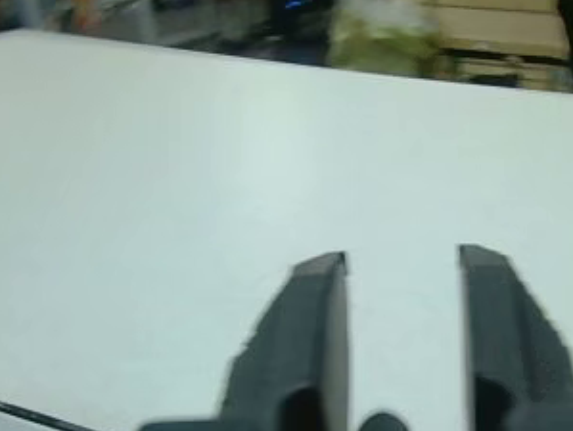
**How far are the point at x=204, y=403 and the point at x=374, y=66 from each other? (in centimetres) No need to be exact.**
~216 centimetres

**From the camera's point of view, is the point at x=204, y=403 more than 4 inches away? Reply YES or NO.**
YES

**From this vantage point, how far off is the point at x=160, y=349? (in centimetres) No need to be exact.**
~25 centimetres

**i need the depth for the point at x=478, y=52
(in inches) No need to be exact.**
~90 inches

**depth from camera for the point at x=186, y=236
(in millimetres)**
~345 millimetres

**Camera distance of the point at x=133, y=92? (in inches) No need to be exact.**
~25 inches

